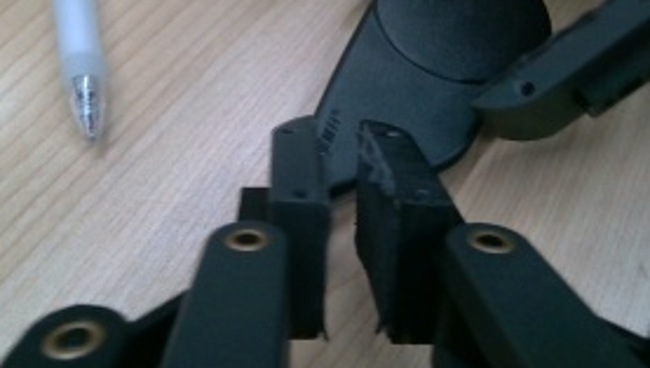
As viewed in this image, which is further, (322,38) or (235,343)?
(322,38)

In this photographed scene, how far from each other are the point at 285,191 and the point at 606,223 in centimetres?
9.2

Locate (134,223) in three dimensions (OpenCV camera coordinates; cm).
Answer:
(-4.4, 0.9, 11.5)

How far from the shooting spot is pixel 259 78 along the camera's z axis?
0.138 m

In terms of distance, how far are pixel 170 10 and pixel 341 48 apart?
52 millimetres

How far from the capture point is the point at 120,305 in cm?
10.7

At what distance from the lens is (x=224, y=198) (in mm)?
121

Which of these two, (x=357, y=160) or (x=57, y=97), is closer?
(x=357, y=160)

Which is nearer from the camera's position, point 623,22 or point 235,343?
point 235,343

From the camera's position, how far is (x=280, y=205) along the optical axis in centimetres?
7.5

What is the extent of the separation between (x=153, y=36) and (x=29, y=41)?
3.5 centimetres

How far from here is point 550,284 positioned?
64 millimetres

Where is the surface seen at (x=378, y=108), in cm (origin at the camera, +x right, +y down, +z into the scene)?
(1.1, -1.6, 10.9)

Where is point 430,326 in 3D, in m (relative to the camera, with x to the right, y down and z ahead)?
(0.016, 0.022, 0.080)

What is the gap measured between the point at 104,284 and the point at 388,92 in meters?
0.075

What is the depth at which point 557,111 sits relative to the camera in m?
0.114

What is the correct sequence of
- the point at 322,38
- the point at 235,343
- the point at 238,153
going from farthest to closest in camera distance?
the point at 322,38
the point at 238,153
the point at 235,343

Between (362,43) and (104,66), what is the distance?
67 millimetres

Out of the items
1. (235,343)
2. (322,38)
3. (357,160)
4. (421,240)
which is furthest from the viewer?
(322,38)

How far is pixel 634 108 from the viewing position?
14.8 cm

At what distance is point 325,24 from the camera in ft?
0.491

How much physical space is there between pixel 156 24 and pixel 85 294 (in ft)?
0.259

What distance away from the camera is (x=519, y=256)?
0.229 feet
